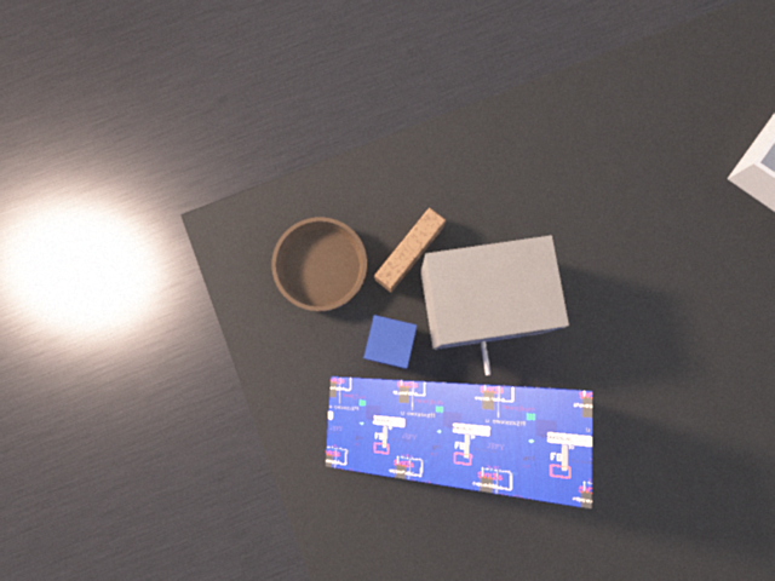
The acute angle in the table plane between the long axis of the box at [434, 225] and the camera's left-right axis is 52°.
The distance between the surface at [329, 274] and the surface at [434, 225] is 9.1 cm.
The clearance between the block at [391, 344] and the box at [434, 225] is 2.3 cm.
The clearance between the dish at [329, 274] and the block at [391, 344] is 2.3 cm.
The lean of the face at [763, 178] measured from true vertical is 1°.
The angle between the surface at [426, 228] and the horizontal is 1°.
